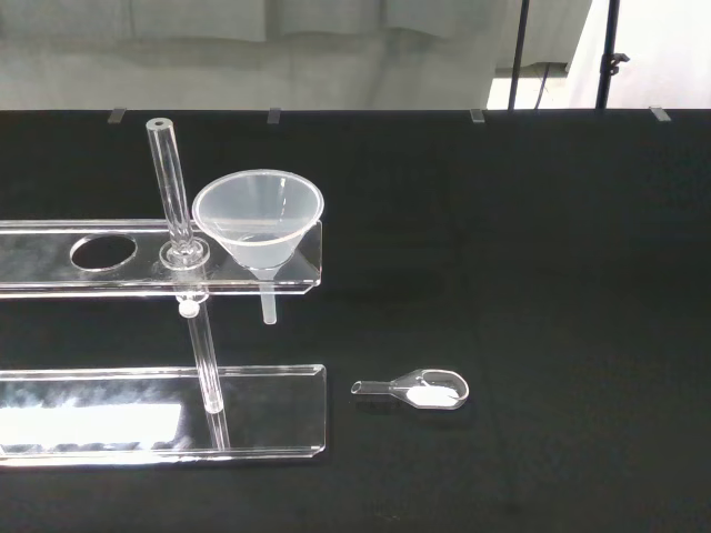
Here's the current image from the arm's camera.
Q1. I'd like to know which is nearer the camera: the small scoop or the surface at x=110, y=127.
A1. the small scoop

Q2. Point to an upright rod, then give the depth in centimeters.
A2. x=170, y=183, 45 centimeters

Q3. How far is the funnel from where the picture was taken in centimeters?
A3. ~50 centimeters

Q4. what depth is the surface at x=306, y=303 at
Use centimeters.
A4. ~72 centimeters

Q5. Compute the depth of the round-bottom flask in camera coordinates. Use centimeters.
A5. I don't see the round-bottom flask anywhere in the frame.

